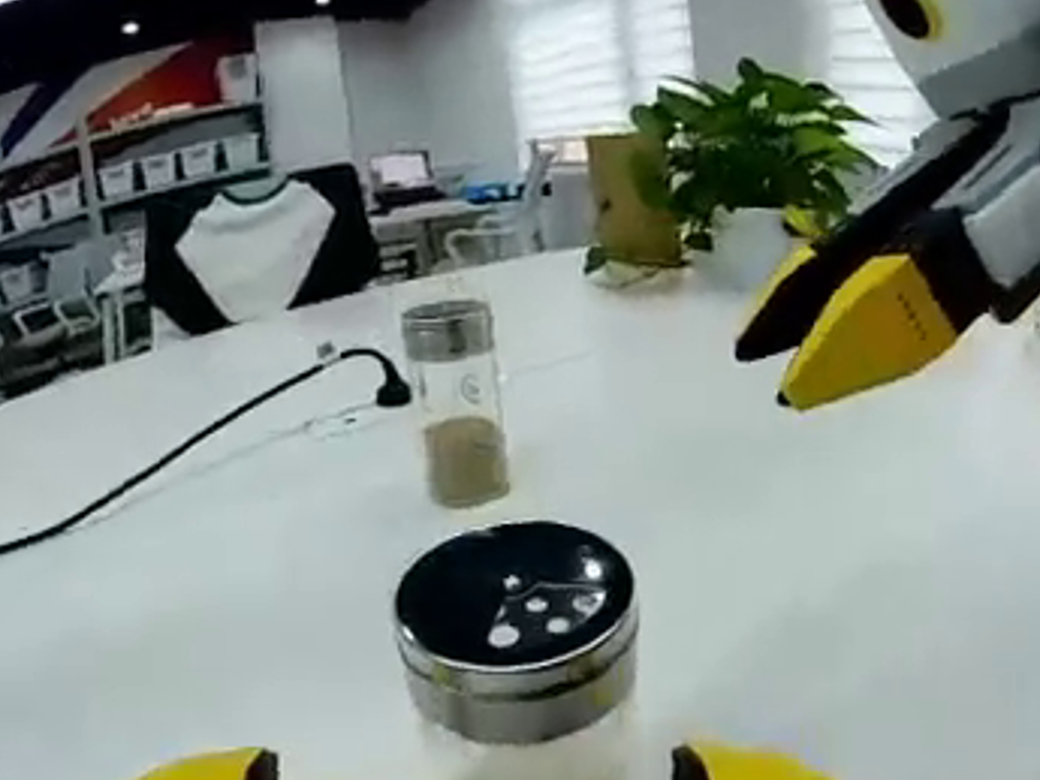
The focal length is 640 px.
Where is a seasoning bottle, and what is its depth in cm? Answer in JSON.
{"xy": [444, 332], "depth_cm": 35.3}
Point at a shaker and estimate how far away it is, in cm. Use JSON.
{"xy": [510, 615], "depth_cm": 12.7}
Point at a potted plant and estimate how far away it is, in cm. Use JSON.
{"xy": [752, 167], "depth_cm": 78.5}
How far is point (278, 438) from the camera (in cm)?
54.1
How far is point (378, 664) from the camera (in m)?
0.284
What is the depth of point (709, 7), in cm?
222.4
